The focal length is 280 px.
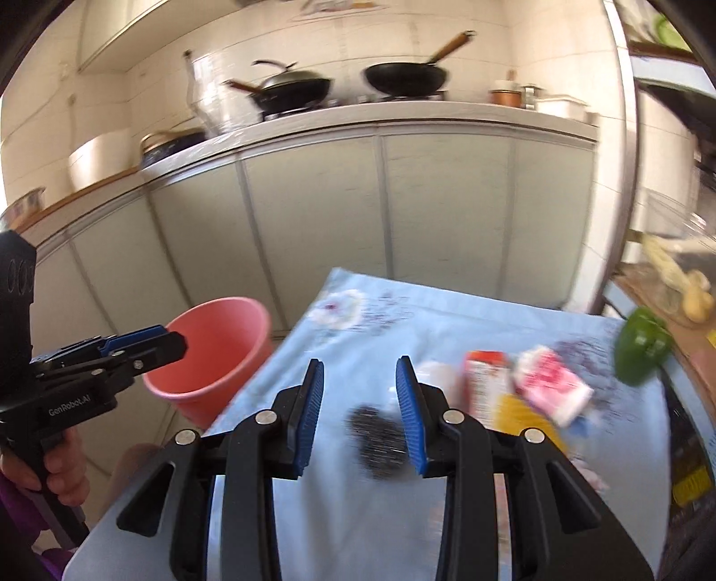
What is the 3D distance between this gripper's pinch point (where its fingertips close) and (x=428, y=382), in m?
0.114

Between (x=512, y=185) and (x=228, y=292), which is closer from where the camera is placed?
(x=512, y=185)

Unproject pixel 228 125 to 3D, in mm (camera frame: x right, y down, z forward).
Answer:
(-643, -837, 1060)

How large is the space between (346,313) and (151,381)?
0.308m

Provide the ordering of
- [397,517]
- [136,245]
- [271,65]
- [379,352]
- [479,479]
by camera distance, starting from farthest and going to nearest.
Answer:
[271,65], [136,245], [379,352], [397,517], [479,479]

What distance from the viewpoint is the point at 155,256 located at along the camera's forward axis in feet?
2.451

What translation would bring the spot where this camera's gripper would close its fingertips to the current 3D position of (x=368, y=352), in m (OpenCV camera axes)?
(0.010, 0.032, 0.196)

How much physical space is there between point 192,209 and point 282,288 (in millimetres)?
409

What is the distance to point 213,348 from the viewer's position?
0.466 m

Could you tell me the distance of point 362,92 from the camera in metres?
0.992

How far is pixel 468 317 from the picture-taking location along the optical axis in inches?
13.40

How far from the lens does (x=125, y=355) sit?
10.9cm

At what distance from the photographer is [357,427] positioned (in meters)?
0.205

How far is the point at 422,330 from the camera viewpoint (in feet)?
1.119

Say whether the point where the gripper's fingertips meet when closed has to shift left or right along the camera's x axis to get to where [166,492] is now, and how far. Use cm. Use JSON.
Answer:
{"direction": "left", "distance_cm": 5.2}

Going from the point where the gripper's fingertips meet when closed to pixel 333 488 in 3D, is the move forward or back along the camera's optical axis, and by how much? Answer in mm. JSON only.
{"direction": "forward", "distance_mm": 63}

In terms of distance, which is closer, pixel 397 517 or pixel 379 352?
pixel 397 517

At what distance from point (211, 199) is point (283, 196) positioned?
23.5 cm

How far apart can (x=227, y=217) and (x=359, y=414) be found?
75.7 cm

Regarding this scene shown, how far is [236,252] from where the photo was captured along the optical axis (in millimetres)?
826

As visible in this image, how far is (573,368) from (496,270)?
2.202ft

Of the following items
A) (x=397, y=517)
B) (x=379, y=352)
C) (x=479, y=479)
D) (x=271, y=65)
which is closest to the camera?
(x=479, y=479)

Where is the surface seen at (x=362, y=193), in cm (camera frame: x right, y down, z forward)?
(1.1, -28.1, 73.0)

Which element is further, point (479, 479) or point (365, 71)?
point (365, 71)

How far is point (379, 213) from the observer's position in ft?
2.501

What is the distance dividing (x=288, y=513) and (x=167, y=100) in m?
1.710

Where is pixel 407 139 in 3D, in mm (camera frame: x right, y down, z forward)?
(129, -413, 640)
